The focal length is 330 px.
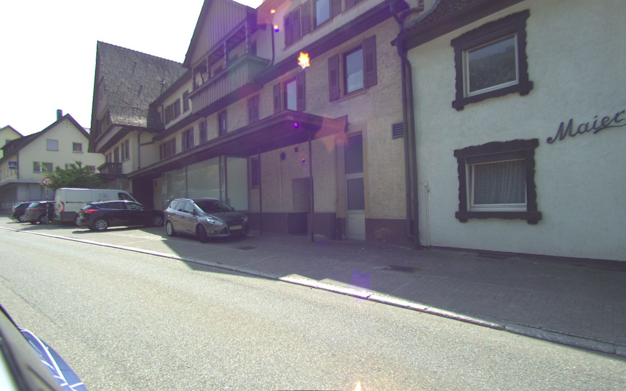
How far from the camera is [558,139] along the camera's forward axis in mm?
6386

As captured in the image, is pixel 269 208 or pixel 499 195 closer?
pixel 499 195

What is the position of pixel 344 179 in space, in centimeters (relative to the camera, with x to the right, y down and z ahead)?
(123, -50, 1091)

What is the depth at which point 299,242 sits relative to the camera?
10.3 meters

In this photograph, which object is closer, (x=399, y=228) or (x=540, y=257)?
(x=540, y=257)

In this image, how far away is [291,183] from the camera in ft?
42.0

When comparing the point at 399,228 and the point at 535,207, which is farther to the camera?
the point at 399,228

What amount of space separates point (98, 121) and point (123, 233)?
22.0 m

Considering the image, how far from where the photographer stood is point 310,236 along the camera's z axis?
1139 cm

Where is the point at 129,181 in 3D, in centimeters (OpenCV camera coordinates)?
(-1368, -91, 2486)

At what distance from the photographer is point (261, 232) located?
1358 centimetres

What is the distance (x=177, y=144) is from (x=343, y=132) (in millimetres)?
15893

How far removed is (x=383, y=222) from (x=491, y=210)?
115 inches

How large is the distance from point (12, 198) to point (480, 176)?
51.4 meters

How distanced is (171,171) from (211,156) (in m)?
6.69

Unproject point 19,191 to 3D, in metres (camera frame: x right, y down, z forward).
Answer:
(-33.03, -0.36, 37.24)

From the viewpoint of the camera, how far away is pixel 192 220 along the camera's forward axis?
37.7ft

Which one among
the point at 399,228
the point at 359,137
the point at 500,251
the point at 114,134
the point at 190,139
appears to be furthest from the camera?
the point at 114,134

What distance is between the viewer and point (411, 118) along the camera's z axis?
866 centimetres

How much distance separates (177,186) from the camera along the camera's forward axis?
22.1 meters

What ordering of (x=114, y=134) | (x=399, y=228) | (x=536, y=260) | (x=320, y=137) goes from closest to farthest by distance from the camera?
(x=536, y=260) → (x=399, y=228) → (x=320, y=137) → (x=114, y=134)

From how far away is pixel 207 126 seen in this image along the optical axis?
1874 cm

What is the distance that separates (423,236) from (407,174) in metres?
1.63
